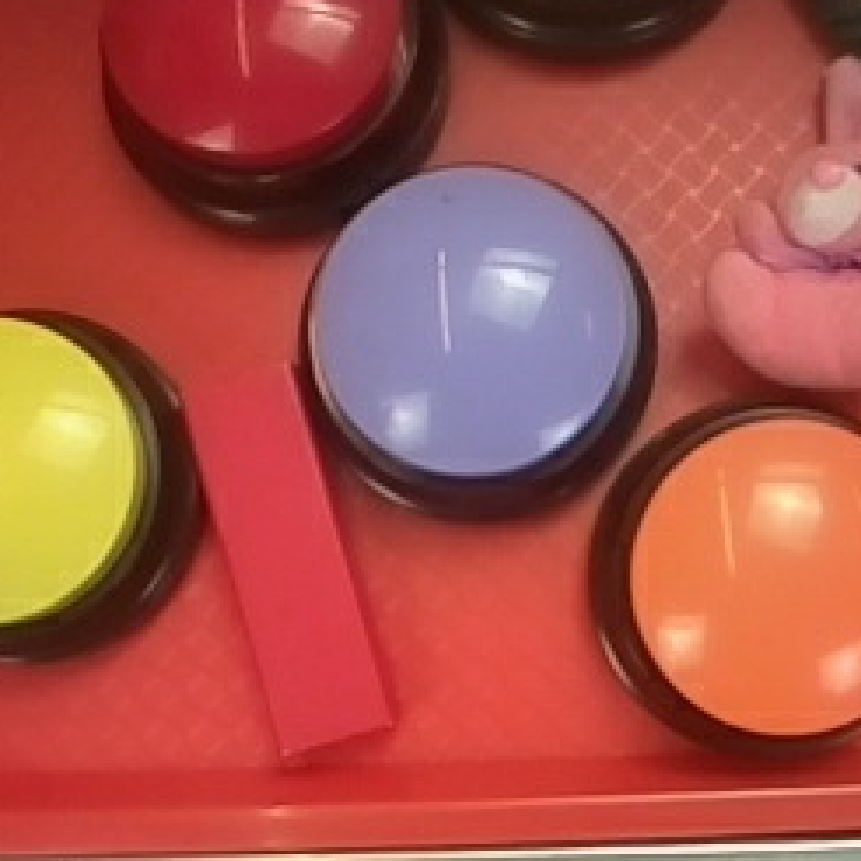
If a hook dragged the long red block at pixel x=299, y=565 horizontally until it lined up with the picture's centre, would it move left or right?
right

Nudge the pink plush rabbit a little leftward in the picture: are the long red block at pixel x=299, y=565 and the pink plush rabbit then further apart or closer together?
closer together

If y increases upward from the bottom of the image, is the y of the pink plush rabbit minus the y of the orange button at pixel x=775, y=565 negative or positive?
positive

